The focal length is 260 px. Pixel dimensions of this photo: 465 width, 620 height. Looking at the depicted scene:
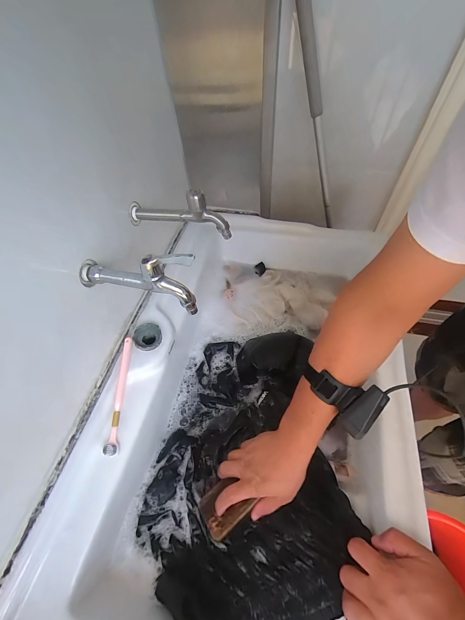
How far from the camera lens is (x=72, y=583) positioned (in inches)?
13.28

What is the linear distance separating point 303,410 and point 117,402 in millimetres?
299

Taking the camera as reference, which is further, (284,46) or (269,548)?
(284,46)

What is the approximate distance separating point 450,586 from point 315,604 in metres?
0.166

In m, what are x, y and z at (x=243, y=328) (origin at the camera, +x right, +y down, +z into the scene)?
(0.027, 0.046, 0.641)

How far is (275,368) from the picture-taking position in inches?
20.84

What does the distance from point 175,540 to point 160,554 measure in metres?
0.028

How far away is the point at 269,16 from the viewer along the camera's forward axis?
21.51 inches

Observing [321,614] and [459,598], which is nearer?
[459,598]

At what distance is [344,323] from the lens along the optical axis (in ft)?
1.121

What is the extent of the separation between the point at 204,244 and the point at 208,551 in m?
0.622

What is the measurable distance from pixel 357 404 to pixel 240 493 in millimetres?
213

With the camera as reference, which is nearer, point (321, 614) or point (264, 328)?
point (321, 614)

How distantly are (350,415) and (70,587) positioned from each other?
41.9cm

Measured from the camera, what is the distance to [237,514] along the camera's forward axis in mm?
399

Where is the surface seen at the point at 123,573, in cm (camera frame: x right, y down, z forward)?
(-16.0, 38.6, 38.4)

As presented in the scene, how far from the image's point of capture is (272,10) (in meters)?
0.547

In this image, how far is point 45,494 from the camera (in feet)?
1.189

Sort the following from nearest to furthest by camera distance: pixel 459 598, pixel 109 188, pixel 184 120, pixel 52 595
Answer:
pixel 459 598 → pixel 52 595 → pixel 184 120 → pixel 109 188

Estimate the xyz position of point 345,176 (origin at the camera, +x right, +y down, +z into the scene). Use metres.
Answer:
(0.333, -0.394, 0.774)

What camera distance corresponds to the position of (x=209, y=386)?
56.7 cm

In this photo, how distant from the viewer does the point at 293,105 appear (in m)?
0.796

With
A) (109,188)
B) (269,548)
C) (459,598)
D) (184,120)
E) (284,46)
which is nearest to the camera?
(459,598)
